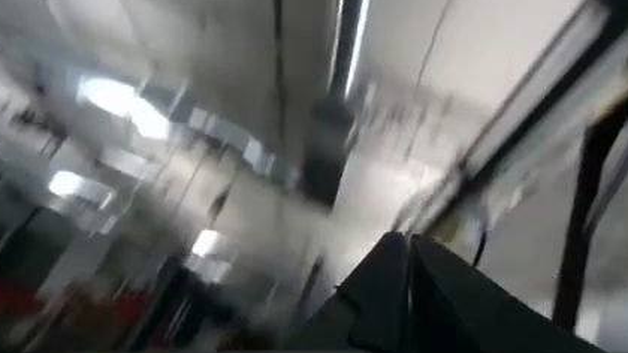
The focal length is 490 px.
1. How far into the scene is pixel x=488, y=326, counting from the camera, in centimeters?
That's 6.3 cm.
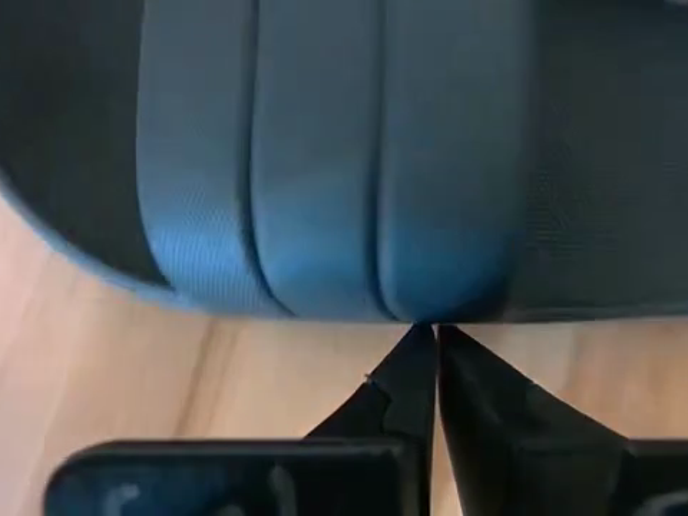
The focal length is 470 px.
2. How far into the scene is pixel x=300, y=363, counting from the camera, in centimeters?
That's 14.2 cm.
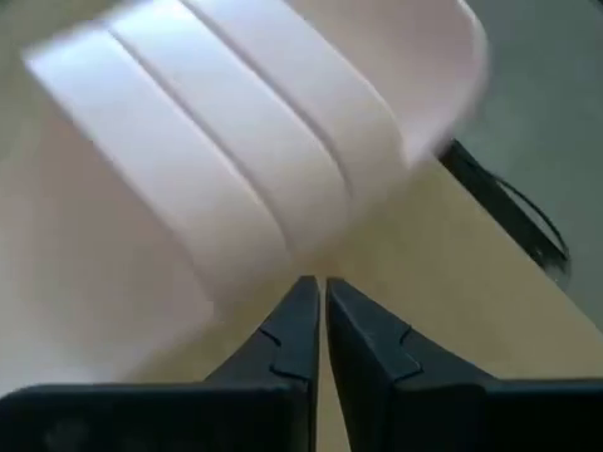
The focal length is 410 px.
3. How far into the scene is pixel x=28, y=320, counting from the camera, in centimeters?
That's 13.4 cm.
